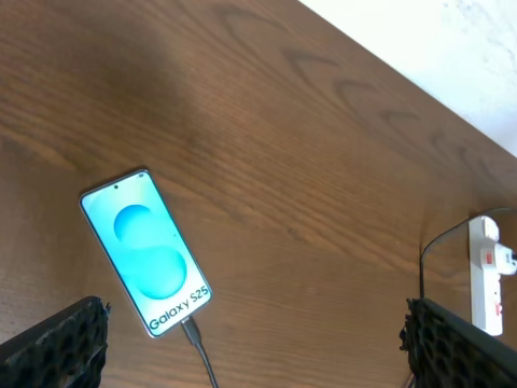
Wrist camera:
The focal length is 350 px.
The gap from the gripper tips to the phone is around 25.2 cm.
